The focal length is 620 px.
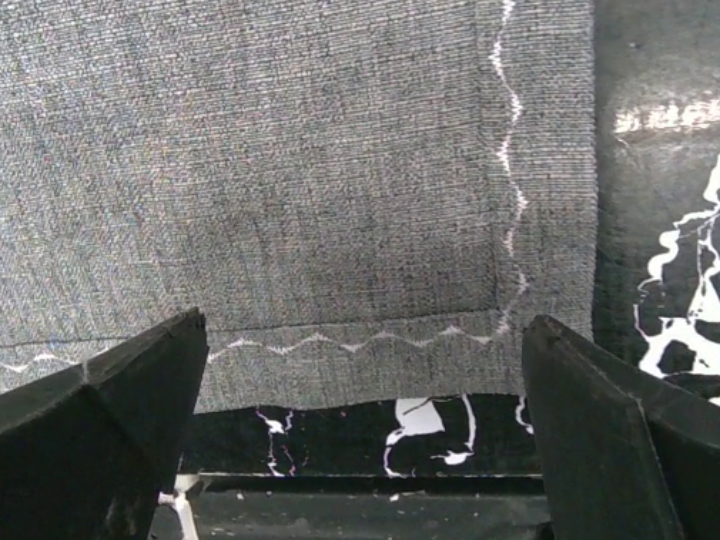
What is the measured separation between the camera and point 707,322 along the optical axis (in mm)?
155

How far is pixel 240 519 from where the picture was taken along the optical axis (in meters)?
0.218

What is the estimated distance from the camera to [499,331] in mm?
167

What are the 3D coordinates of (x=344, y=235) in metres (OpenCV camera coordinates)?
(-0.004, -0.009, 0.163)

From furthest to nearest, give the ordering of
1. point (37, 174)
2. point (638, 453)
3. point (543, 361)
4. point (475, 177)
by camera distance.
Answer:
point (37, 174), point (475, 177), point (543, 361), point (638, 453)

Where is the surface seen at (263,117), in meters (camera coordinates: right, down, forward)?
(-0.024, -0.038, 0.153)

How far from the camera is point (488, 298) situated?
0.535ft

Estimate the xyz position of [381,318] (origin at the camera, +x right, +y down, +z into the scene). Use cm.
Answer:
(0.6, 1.3, 17.2)

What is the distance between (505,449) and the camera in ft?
0.605

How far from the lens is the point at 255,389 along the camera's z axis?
19.1 centimetres

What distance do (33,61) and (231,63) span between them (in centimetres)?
5.3

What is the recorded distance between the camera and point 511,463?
0.613ft

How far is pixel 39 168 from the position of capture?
6.76 inches

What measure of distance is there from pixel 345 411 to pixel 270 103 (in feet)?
0.306

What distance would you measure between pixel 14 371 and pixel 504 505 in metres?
0.163

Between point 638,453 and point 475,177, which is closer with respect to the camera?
point 638,453

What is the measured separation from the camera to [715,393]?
0.535 ft

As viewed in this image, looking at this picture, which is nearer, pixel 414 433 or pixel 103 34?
pixel 103 34

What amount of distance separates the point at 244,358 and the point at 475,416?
0.070 metres

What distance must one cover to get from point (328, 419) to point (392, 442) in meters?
0.021

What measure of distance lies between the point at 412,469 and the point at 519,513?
0.124ft

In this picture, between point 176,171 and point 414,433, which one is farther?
point 414,433

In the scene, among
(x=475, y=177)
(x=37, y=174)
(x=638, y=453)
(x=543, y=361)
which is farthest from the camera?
(x=37, y=174)
